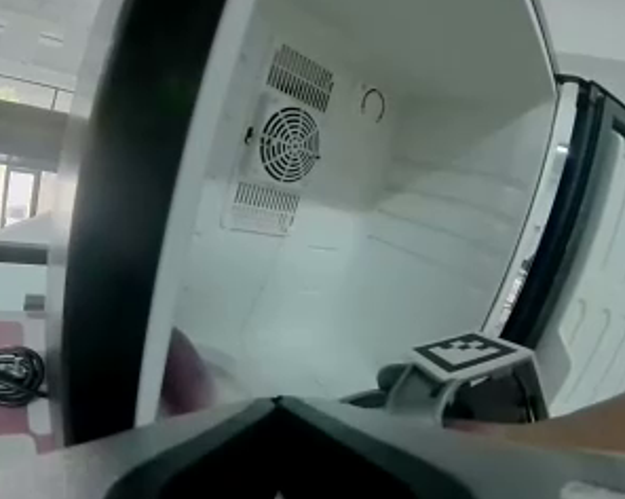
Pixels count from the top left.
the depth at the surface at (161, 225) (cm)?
The camera is 7.2cm from the surface at (161, 225).
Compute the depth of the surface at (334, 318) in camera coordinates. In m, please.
The depth is 0.513m.
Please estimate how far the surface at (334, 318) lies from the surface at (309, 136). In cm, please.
approx 28.9cm
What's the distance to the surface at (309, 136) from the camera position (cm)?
Depth: 36.1cm.
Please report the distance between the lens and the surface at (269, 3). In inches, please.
10.2in.
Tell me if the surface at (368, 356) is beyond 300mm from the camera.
Yes.
